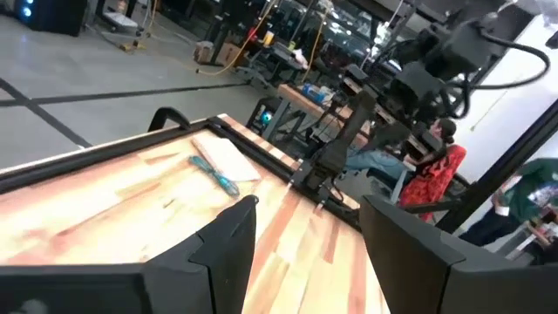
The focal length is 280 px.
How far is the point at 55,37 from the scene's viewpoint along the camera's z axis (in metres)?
2.749

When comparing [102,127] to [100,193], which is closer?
[100,193]

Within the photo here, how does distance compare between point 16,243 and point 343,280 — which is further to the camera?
point 343,280

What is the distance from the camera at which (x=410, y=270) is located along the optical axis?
0.236 ft

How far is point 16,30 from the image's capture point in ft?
8.145

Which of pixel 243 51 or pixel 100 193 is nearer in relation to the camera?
pixel 100 193

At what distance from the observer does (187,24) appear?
17.380 ft

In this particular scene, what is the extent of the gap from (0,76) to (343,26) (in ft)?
13.855

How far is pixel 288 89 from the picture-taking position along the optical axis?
211.5 centimetres

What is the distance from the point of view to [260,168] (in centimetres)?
84.7

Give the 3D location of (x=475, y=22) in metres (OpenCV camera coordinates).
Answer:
(0.276, -0.196, 0.398)

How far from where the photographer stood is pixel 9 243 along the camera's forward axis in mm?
341

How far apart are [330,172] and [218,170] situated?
32.8 centimetres

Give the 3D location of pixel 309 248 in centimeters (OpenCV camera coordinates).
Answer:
(6.2, 20.1, 64.3)

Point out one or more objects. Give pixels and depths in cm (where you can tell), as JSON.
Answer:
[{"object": "white-pink flat packet", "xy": [228, 159], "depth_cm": 76.5}, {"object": "teal cable", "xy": [214, 174]}]

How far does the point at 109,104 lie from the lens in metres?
2.283

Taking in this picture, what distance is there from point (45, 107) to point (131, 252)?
2.031 meters

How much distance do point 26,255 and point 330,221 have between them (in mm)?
640
